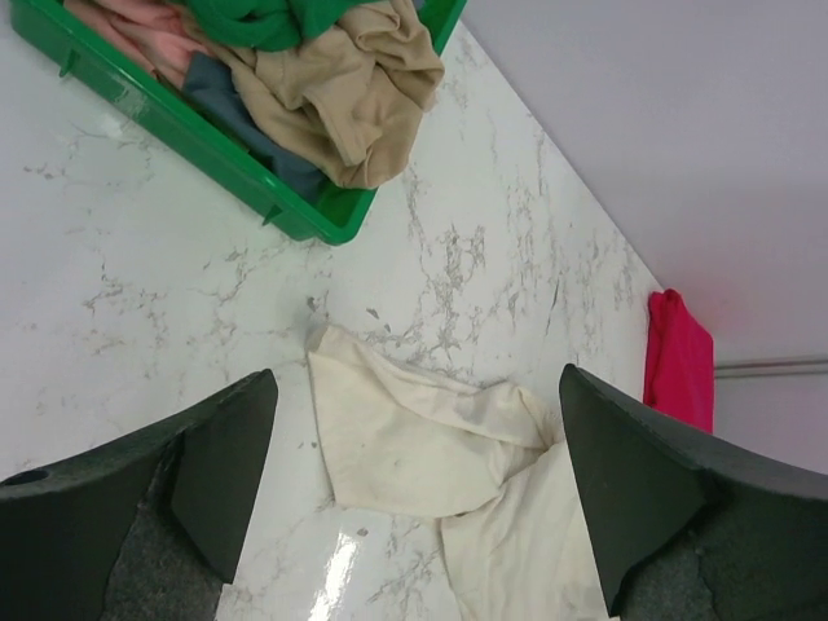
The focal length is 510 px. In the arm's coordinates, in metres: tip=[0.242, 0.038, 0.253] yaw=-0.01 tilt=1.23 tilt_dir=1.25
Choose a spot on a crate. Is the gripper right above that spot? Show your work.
Crate: at (87, 57)
Spot straight below the gripper: (169, 408)
Gap right in the image ≈ -0.079 m
Gap up in the image ≈ 0.187 m
Image right, in the arm's axes = (cos(yaw), sin(yaw)) = (cos(-0.01), sin(-0.01)) = (1.000, -0.010)
Image up, in the arm's axes = (-sin(yaw), cos(yaw)) = (0.010, 1.000)
Move = gap right · image right + gap up · image up = -0.079 · (1.000, -0.010) + 0.187 · (0.010, 1.000) = (-0.077, 0.188) m
Target = tip + move = (0.242, 0.038) + (-0.077, 0.188) = (0.165, 0.226) m
Distance to move = √((-0.077)² + 0.188²) = 0.203 m
Lined up (within 0.02 m)? 0.203 ≥ 0.02, so no
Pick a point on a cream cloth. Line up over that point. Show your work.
Cream cloth: at (418, 443)
Spot straight below the gripper: (169, 408)
Gap right in the image ≈ 0.211 m
Gap up in the image ≈ -0.024 m
Image right, in the arm's axes = (cos(yaw), sin(yaw)) = (cos(-0.01), sin(-0.01)) = (1.000, -0.010)
Image up, in the arm's axes = (-sin(yaw), cos(yaw)) = (0.010, 1.000)
Move = gap right · image right + gap up · image up = 0.211 · (1.000, -0.010) + (-0.024) · (0.010, 1.000) = (0.211, -0.026) m
Target = tip + move = (0.242, 0.038) + (0.211, -0.026) = (0.453, 0.012) m
Distance to move = √(0.211² + (-0.026)²) = 0.213 m
Already lined up (within 0.02 m)? 0.213 ≥ 0.02, so no
